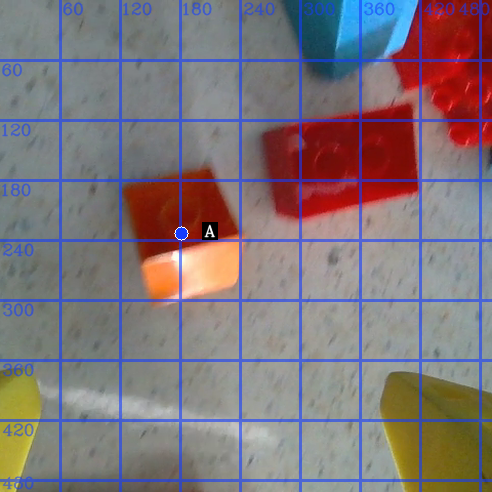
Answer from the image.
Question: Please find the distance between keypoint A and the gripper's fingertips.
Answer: About 4.8 cm.

